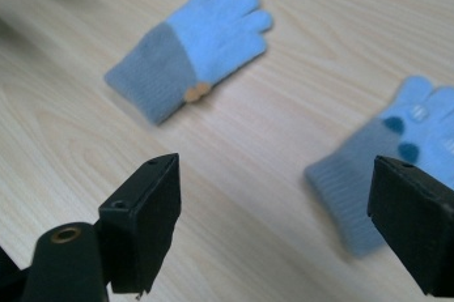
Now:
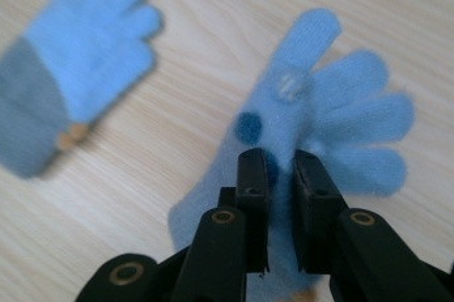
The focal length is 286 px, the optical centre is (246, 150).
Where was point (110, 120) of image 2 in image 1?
[224, 88]
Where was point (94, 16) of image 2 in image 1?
[221, 14]
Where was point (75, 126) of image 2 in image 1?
[202, 84]
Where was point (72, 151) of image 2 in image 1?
[189, 108]
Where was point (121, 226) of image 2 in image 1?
[229, 172]
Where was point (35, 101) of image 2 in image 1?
[171, 64]
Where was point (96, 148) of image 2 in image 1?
[210, 108]
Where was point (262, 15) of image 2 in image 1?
[352, 24]
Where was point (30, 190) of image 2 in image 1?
[150, 136]
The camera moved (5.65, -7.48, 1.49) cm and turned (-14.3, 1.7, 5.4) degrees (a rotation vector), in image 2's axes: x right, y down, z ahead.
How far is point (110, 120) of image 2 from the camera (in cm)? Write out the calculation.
In image 1: (224, 88)
Lens distortion: small
With the camera's turn undone = (224, 88) rotated by (14.3, -1.7, -5.4) degrees = (203, 10)
Disparity in y = 10 - 120 = -110 px
Pixels from centre = 10 - 150 = -140 px
Depth = (focal length * move down - pixels from centre * move ahead) / disparity = (286 * (-7.48) - (-140) * 1.49) / (-110) = (-2139.28 - (-208.6)) / (-110) = -1930.68 / (-110) = 17.6 cm
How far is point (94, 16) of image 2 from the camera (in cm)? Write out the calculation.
In image 1: (221, 14)
Lens distortion: small
With the camera's turn undone = (221, 14) rotated by (14.3, -1.7, -5.4) degrees = (189, -84)
Disparity in y = -84 - 16 = -100 px
Pixels from centre = -84 - 150 = -234 px
Depth = (focal length * move down - pixels from centre * move ahead) / disparity = (286 * (-7.48) - (-234) * 1.49) / (-100) = (-2139.28 - (-348.66)) / (-100) = -1790.62 / (-100) = 17.9 cm
